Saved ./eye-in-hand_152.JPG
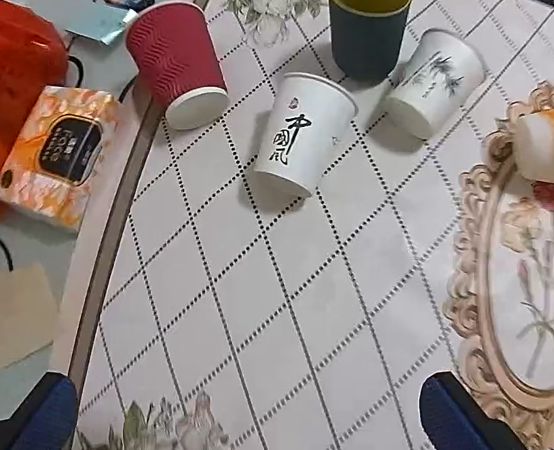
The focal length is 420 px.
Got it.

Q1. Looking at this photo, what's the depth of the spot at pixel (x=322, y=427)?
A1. Approx. 312 millimeters.

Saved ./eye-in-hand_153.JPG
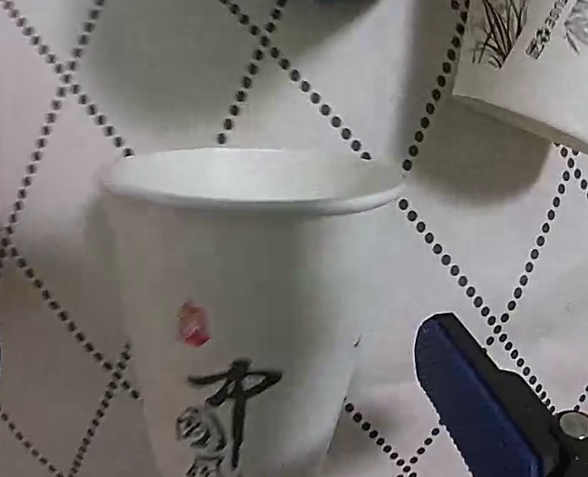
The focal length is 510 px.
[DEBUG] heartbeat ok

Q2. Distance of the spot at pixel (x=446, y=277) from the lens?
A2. Approx. 168 millimeters.

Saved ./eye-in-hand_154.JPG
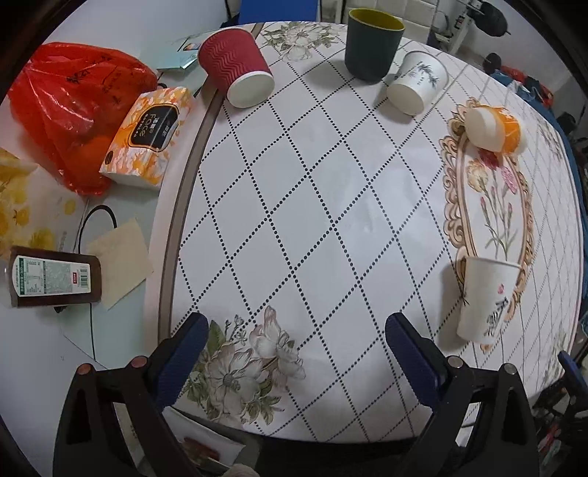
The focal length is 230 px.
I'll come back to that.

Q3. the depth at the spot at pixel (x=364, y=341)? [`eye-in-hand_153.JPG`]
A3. Approx. 172 millimeters.

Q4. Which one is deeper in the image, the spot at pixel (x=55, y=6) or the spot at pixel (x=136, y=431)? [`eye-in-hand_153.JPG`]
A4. The spot at pixel (x=136, y=431).

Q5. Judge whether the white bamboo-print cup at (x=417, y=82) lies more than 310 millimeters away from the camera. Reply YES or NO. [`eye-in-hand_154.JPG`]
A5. NO.

